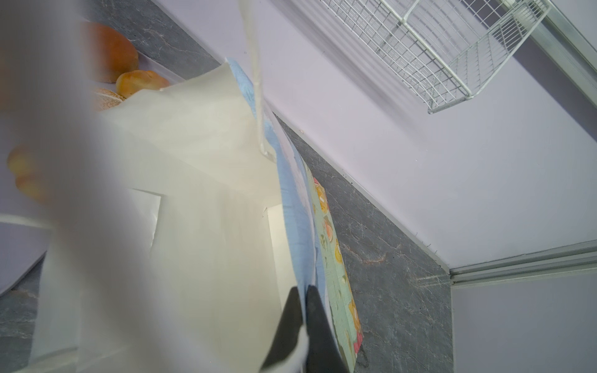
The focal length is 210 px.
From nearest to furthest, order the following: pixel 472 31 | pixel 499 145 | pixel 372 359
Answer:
pixel 472 31
pixel 372 359
pixel 499 145

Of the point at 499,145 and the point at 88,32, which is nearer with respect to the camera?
the point at 88,32

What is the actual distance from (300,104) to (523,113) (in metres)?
0.41

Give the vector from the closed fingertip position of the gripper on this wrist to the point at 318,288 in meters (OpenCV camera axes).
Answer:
(0.009, -0.003, 0.003)

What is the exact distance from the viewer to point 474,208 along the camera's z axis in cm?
47.4

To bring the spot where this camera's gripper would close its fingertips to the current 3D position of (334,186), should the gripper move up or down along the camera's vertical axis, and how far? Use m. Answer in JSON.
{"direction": "up", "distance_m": 0.035}

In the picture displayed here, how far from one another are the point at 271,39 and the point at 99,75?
1.022 feet

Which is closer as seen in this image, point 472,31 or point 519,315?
point 472,31

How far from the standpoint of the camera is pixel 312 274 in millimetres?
90

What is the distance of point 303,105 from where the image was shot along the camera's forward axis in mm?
505

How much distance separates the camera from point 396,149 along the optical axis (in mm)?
473

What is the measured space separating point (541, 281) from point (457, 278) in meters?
0.16

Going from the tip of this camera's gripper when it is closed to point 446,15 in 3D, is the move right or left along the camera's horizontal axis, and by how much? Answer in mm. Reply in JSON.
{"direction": "right", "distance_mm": 225}

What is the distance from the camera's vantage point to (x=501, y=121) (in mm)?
366

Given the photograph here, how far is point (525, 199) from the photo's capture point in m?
0.42

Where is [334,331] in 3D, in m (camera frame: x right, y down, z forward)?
(0.038, 0.165, 0.242)

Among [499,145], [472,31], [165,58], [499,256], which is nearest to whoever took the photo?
[472,31]

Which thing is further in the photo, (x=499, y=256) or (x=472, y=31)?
(x=499, y=256)

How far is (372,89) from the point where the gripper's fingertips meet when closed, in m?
0.43

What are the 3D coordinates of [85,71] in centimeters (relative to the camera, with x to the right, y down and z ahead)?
(-32.4, -15.1, 31.4)

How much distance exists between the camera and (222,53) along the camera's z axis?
51.3cm

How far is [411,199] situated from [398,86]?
265 millimetres

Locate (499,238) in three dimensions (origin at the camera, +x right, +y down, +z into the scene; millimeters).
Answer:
(464, 130, 490)

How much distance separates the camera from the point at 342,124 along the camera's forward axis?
1.615 ft

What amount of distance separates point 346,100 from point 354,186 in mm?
196

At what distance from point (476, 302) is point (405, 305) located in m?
0.24

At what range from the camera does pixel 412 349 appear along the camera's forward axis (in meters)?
0.40
